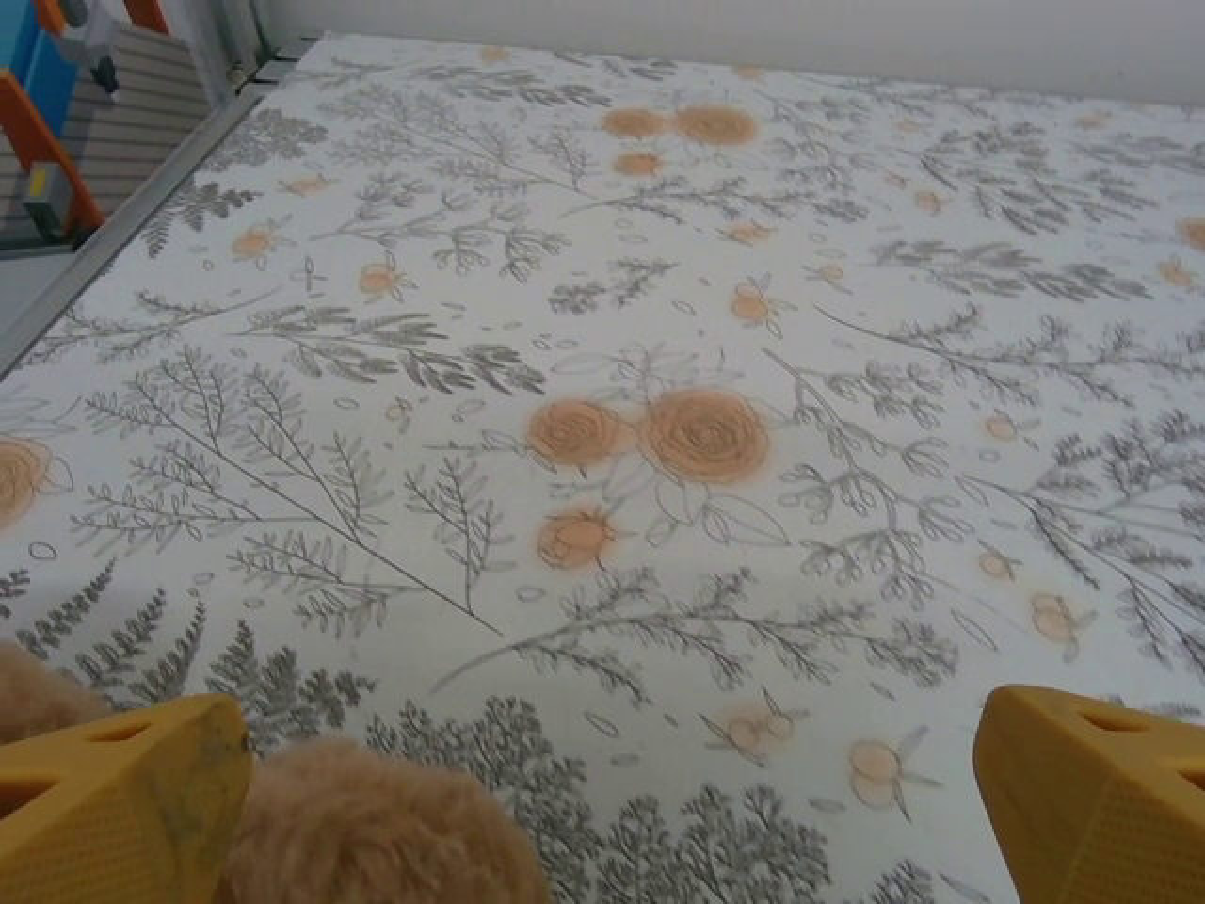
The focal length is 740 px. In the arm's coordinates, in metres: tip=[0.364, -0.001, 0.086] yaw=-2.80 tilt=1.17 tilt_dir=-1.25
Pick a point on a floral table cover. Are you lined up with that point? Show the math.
Floral table cover: pixel (609, 434)
Going straight down, the gripper lands at: (593, 875)
Gap right in the image ~ 0.005 m
Gap up in the image ~ 0.124 m
Image right, in the arm's axes = (cos(yaw), sin(yaw)) = (cos(-2.80), sin(-2.80)) = (-0.942, -0.335)
Image up, in the arm's axes = (-sin(yaw), cos(yaw)) = (0.335, -0.942)
Move = gap right * image right + gap up * image up = 0.005 * (-0.942, -0.335) + 0.124 * (0.335, -0.942) = (0.037, -0.118) m
Goal = tip + move = (0.364, -0.001) + (0.037, -0.118) = (0.401, -0.119) m
Length of the move = sqrt(0.037**2 + (-0.118)**2) = 0.124 m
Lined up (within 0.02 m)? 0.124 >= 0.02, so no
